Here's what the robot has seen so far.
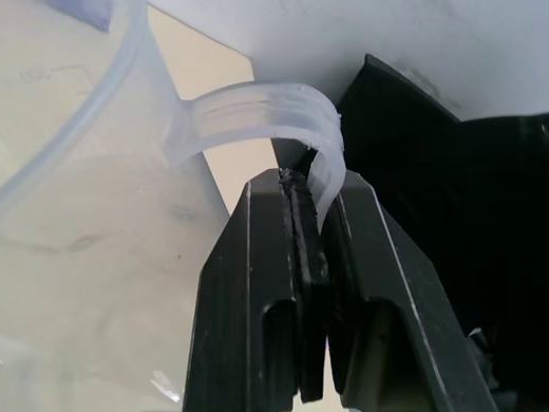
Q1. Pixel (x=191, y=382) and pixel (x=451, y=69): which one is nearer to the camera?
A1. pixel (x=191, y=382)

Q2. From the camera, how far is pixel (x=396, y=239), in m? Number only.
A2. 0.066

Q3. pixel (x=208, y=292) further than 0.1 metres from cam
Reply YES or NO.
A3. NO.

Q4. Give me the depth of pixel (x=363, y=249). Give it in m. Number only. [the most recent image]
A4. 0.062

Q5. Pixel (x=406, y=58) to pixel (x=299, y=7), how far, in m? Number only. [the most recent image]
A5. 0.255

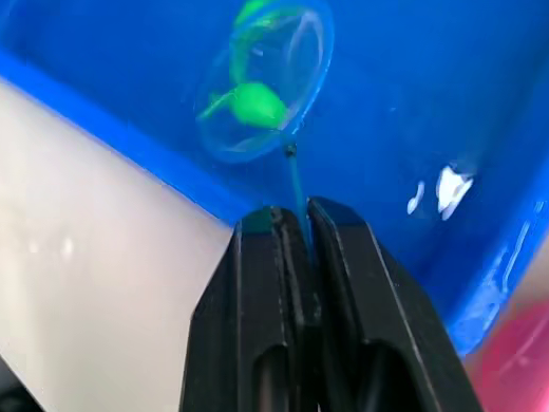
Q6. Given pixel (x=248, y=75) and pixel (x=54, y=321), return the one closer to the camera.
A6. pixel (x=248, y=75)

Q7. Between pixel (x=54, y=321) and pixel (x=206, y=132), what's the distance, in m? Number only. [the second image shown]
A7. 0.141

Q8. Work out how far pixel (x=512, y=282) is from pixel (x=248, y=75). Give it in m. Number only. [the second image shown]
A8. 0.130

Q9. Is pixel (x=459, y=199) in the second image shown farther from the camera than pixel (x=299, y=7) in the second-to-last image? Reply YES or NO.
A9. NO.

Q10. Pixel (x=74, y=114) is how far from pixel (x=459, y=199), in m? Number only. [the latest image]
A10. 0.152

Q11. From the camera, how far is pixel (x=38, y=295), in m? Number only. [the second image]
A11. 0.233

